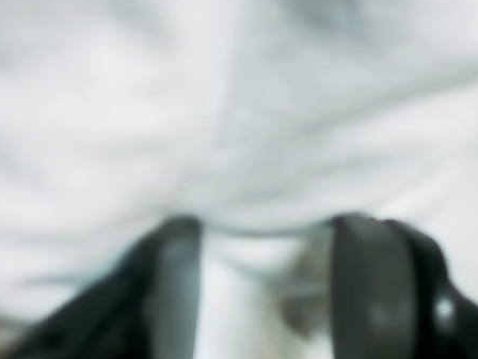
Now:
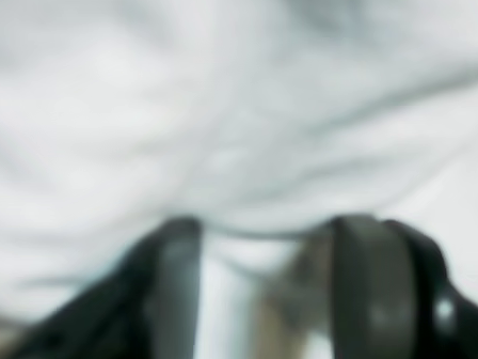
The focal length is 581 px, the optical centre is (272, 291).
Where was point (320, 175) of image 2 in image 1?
[320, 171]
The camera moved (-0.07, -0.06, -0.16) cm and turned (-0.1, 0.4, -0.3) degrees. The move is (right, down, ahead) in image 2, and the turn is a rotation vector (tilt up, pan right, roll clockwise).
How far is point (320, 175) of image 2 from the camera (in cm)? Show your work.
Match in image 1: (320, 171)
Lens distortion: small
With the camera's turn undone = (320, 171) rotated by (0.1, -0.4, 0.3) degrees = (317, 170)
Parallax in y = 170 - 175 = -5 px, too small to triangulate
Estimated depth ≈ 11.0 cm
